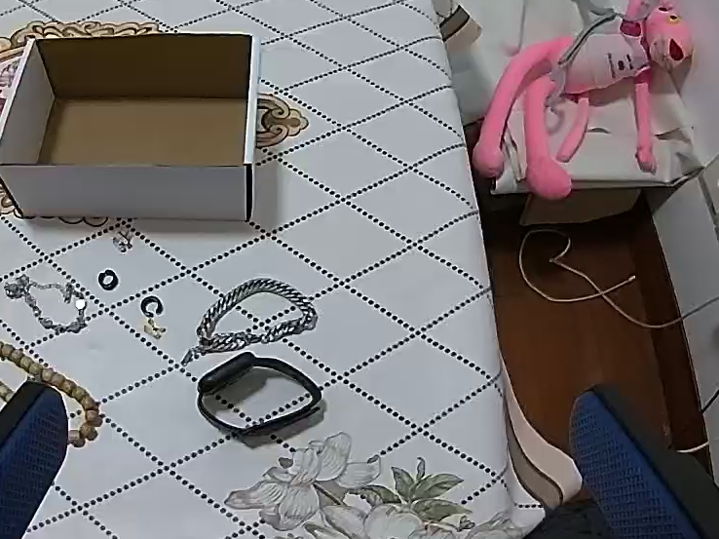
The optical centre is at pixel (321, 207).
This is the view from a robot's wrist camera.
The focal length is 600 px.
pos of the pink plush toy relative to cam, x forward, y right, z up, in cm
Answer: 77.5, 49.6, 26.4
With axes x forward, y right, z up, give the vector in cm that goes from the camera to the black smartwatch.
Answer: 36.6, -5.3, -9.6
